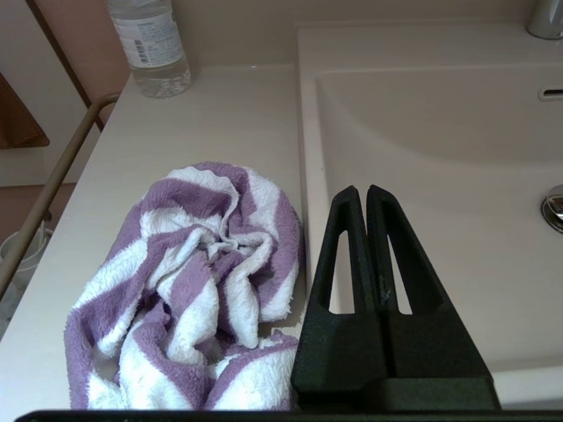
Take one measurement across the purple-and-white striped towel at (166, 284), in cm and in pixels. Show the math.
Actual size ~ 12.7 cm
Opposite edges: (86, 284), (292, 286)
Apparent size = sqrt((292 - 86)**2 + (286 - 284)**2) = 206 px
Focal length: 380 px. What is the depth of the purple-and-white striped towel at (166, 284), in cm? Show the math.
Depth = focal length * actual size / apparent size = 380 * 12.7 / 206 = 23.4 cm
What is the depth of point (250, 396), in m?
0.19
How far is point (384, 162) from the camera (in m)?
0.47
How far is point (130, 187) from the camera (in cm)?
38.8
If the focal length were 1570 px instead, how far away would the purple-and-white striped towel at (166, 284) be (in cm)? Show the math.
Depth = focal length * actual size / apparent size = 1570 * 12.7 / 206 = 96.8 cm
